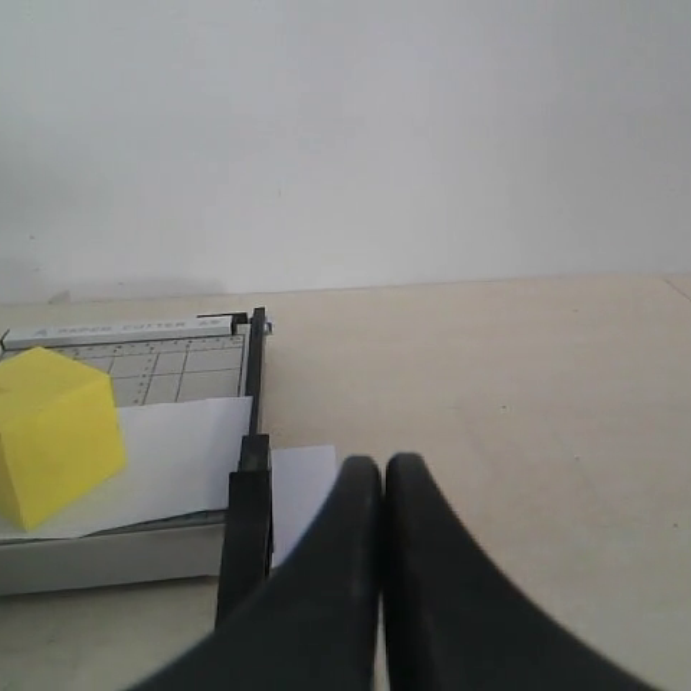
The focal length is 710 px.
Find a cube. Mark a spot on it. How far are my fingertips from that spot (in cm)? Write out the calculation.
Where the fingertips would meet: at (383, 508), depth ≈ 12.1 cm
Cube: at (32, 431), depth ≈ 34.5 cm
Forward = object depth - fingertip depth = 34.5 - 12.1 = 22.4 cm
Right of the fingertips ≈ -16.9 cm
Down from the fingertips ≈ 2.6 cm
Straight-line distance = √(forward² + right² + down²) = √(22.4² + (-16.9)² + 2.6²) = 28.2 cm
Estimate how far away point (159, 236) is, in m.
0.66
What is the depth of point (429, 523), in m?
0.09
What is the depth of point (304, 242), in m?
0.67
